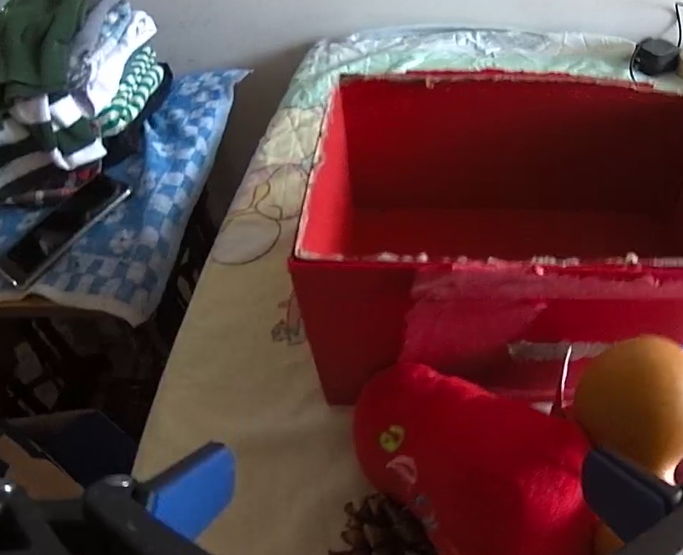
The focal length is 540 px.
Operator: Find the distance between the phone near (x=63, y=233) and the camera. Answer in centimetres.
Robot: Somewhere near 49.5 cm.
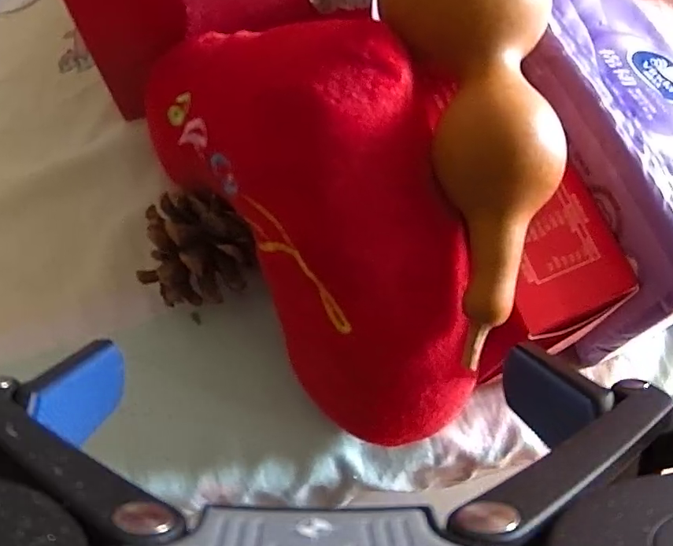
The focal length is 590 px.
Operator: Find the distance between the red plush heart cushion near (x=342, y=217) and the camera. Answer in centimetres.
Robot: Somewhere near 16.1 cm.
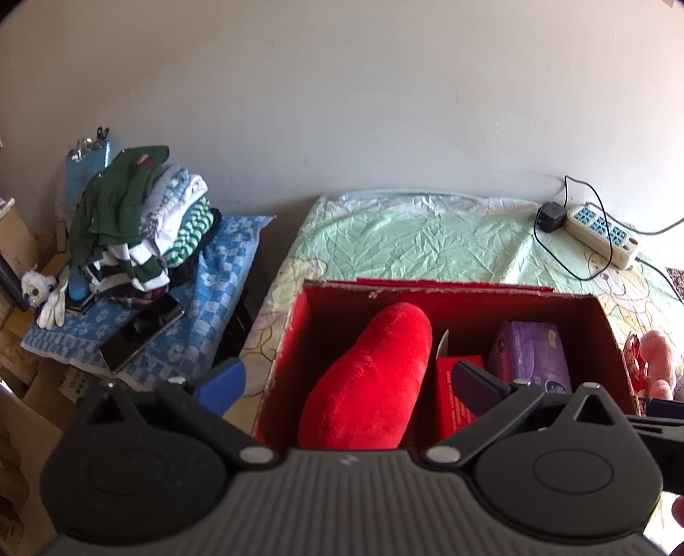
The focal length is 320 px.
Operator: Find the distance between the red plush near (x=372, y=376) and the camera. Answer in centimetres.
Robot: Somewhere near 19.2 cm.
